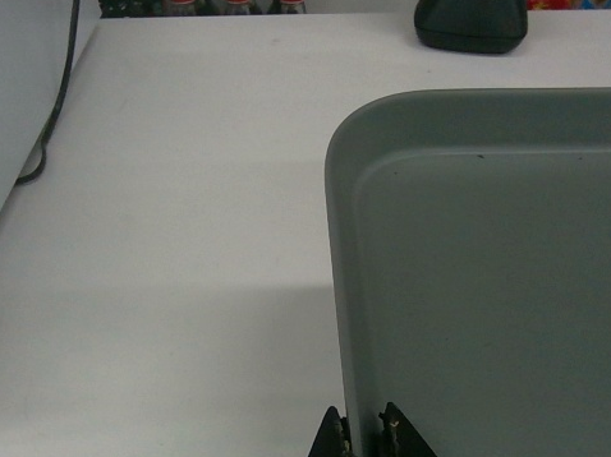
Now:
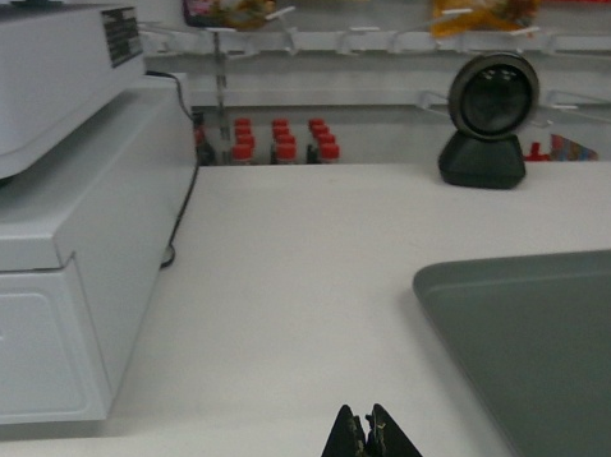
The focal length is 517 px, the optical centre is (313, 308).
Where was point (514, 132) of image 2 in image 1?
out of view
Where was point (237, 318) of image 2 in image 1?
[108, 260]
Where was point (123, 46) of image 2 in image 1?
out of view
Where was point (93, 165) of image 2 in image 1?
out of view
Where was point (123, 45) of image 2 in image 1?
out of view
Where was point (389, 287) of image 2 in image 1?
[314, 211]
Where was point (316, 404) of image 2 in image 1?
[182, 398]
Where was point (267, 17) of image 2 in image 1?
out of view
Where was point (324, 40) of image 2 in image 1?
out of view
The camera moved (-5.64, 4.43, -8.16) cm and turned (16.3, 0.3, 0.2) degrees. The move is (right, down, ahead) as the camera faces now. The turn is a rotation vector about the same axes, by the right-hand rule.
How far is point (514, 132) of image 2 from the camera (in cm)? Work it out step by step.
Match in image 1: out of view, so can't triangulate
Depth by eye ≈ 54.9 cm
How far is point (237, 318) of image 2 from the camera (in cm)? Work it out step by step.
Match in image 1: (108, 260)
Lens distortion: small
Without the rotation = (108, 260) rotated by (-16.3, -0.3, -0.2) degrees = (102, 409)
Parallax in x = 102 - 237 = -135 px
Pixels from centre = 102 - 313 = -211 px
Depth = (focal length × move right - pixels from centre × move ahead) / parallax = (517 × (-5.64) - (-211) × (-8.16)) / (-135) = (-2915.88 - 1721.76) / (-135) = -4637.64 / (-135) = 34.4 cm
